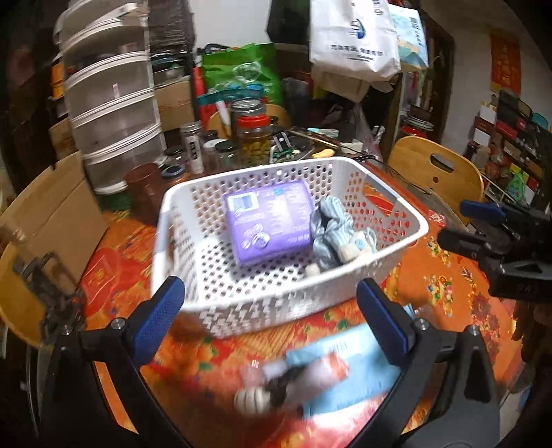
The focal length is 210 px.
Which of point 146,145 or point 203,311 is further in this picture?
point 146,145

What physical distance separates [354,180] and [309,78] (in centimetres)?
94.7

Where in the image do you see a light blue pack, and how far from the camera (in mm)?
[352, 372], 163 mm

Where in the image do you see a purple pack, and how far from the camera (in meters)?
[269, 221], 0.275 meters

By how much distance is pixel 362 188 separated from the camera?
1.046 feet

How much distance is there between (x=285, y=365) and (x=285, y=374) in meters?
0.034

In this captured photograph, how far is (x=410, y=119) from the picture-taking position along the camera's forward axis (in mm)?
1582

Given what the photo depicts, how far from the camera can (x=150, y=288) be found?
0.951ft

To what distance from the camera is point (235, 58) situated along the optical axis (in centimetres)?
77.4

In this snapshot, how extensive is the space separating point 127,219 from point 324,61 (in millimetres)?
732

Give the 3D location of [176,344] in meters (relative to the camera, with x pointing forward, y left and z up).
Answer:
(0.224, 0.124, -0.168)

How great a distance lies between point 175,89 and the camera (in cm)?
68.3

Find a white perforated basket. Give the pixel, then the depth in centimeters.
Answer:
(407,214), 23.2 centimeters

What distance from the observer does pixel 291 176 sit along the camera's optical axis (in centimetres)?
34.4

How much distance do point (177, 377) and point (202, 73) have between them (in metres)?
1.149

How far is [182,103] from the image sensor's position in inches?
28.85

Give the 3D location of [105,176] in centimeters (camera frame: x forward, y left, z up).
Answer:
(39.8, 40.7, 10.2)

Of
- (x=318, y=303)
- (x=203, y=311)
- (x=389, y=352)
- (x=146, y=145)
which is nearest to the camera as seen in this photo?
(x=389, y=352)

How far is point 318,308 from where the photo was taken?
23.6cm

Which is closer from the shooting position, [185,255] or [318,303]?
[318,303]
